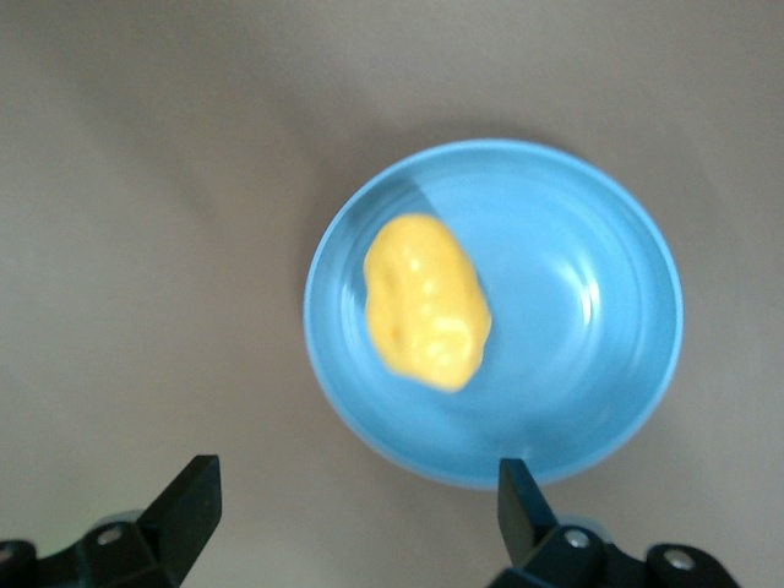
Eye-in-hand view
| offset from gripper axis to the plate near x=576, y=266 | 10.7cm right and 6.5cm up |
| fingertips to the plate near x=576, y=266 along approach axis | 9.2cm |
